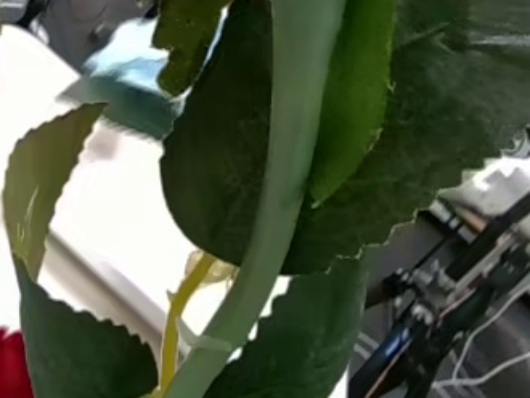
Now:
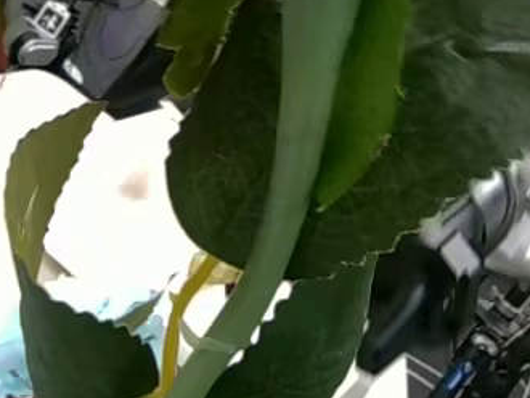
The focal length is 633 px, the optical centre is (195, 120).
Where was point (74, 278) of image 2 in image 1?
hidden
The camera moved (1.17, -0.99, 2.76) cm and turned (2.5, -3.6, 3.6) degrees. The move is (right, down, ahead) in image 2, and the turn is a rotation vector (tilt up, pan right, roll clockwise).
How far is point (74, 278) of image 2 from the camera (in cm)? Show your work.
In image 1: hidden, so can't triangulate
Estimated depth: about 61.1 cm
